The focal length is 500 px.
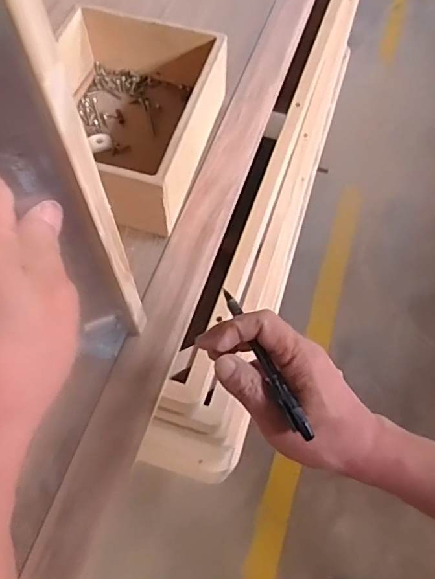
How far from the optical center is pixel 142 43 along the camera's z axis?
1.796 feet

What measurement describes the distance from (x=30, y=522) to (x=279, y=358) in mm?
234

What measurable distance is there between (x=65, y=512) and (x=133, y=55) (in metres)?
0.476

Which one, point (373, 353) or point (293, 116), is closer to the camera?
point (293, 116)

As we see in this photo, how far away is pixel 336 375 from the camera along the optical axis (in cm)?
37.0

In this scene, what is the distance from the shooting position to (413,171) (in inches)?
79.29

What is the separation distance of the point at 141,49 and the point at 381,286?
49.39 inches

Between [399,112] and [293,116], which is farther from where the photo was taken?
[399,112]

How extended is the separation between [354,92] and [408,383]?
3.991ft

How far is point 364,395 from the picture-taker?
159.4 centimetres

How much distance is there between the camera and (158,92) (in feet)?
1.925

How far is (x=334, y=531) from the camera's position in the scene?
144.0 cm

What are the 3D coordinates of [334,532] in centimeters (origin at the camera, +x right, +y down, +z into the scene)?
(33.8, 69.6, 143.9)

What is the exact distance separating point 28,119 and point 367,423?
293 mm

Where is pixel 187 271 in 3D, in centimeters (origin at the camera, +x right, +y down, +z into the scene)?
(-2.9, -1.8, 49.7)

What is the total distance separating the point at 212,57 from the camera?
49.9cm

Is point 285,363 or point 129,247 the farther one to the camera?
point 129,247

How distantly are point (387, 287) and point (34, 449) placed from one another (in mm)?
1397

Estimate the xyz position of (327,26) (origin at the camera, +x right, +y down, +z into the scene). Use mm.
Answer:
(184, -439, 808)

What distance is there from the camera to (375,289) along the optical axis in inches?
63.60

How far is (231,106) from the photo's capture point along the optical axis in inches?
23.31

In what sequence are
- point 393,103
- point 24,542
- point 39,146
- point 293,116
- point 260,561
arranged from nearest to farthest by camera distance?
point 39,146, point 24,542, point 293,116, point 260,561, point 393,103

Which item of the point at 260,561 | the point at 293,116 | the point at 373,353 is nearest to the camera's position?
the point at 293,116
